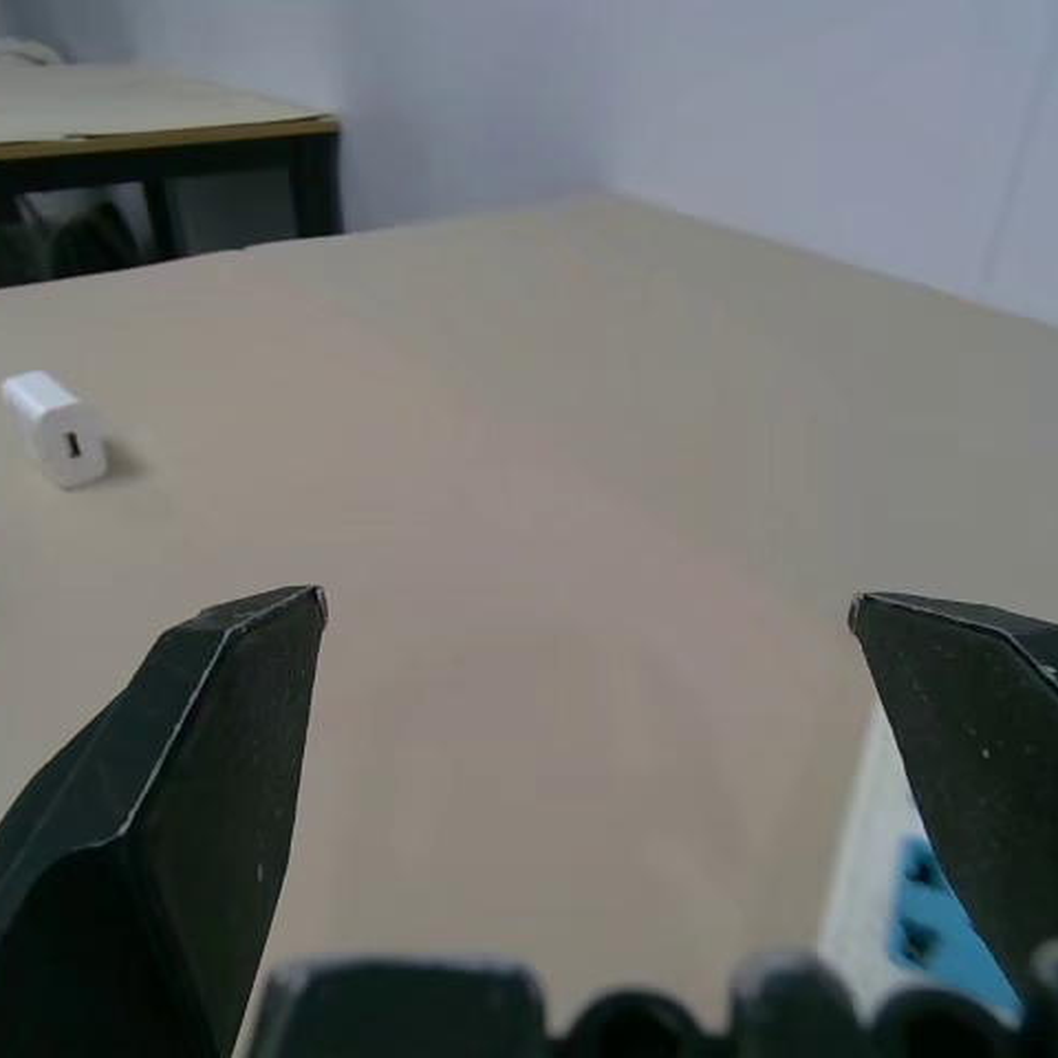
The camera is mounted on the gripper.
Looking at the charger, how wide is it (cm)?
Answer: 2.9 cm.
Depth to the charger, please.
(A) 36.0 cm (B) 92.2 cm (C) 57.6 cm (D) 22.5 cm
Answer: A
